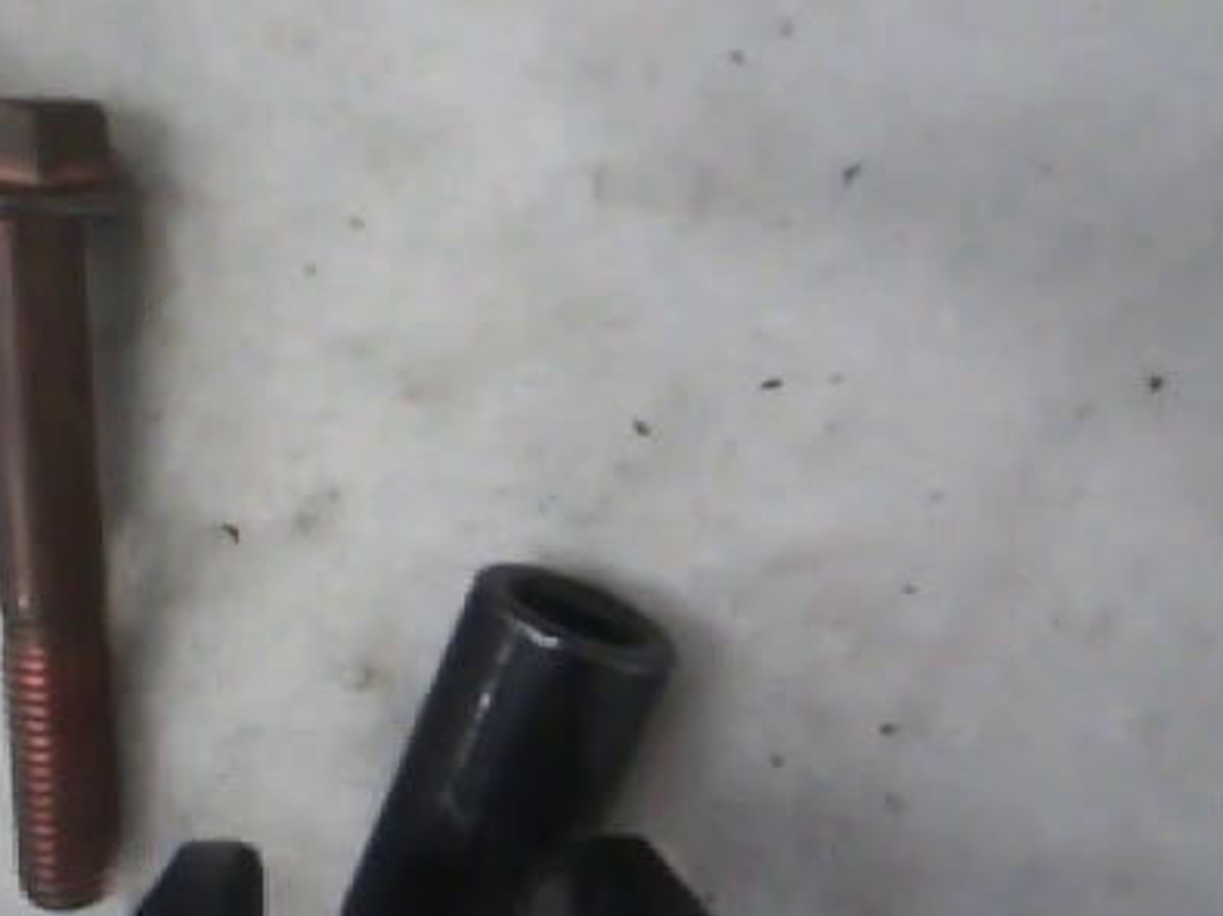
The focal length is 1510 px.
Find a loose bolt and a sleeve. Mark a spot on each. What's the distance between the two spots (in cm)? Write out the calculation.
Loose bolt: pixel (38, 502), depth ≈ 13.1 cm
Sleeve: pixel (518, 750), depth ≈ 12.0 cm
Difference in the image plane ≈ 4.5 cm
Depth difference = 13.1 - 12.0 = 1.1 cm
Total distance = sqrt(difference in the image plane^2 + depth difference^2) = sqrt(4.5^2 + 1.1^2) = 4.6 cm
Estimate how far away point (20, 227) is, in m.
0.12
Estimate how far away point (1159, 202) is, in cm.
11.2
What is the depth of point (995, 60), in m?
0.11
